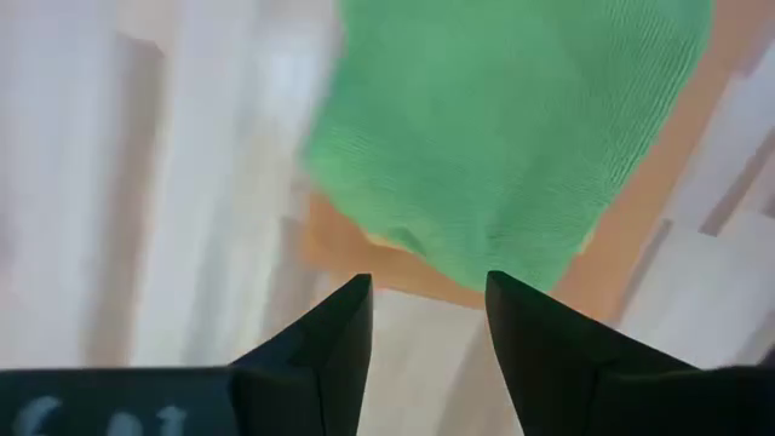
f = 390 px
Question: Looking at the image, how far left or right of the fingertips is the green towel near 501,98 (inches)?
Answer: right 1.5 inches

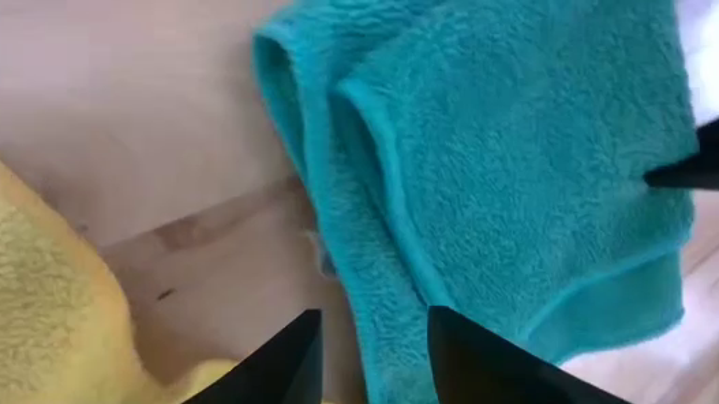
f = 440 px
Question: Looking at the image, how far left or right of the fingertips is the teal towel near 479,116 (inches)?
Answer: right 1.4 inches

